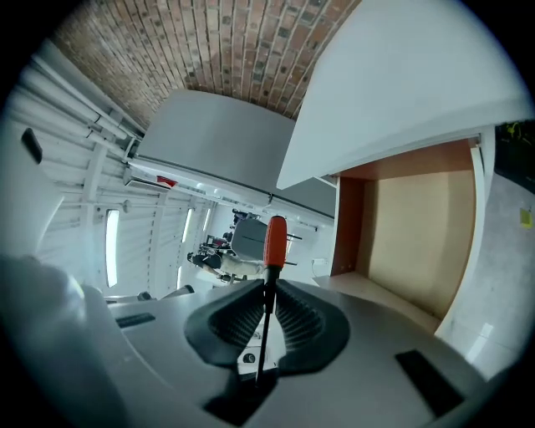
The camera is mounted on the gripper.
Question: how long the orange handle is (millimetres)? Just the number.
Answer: 49

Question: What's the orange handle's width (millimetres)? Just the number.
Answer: 22

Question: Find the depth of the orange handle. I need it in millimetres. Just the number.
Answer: 123

